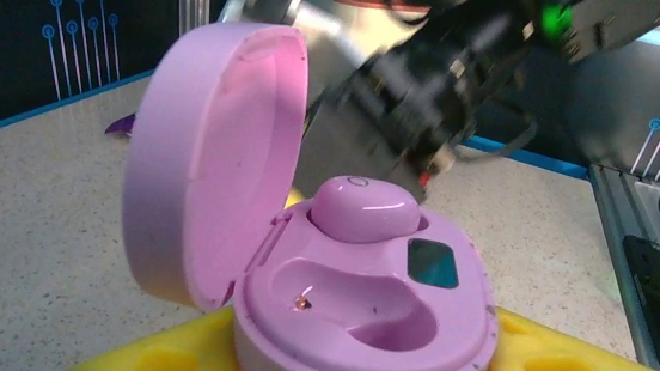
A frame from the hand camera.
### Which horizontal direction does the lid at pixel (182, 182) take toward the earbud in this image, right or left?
right

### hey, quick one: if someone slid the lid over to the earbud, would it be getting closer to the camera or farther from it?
farther

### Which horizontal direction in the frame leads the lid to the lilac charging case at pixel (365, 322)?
right

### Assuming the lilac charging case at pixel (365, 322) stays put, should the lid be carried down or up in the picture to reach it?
down

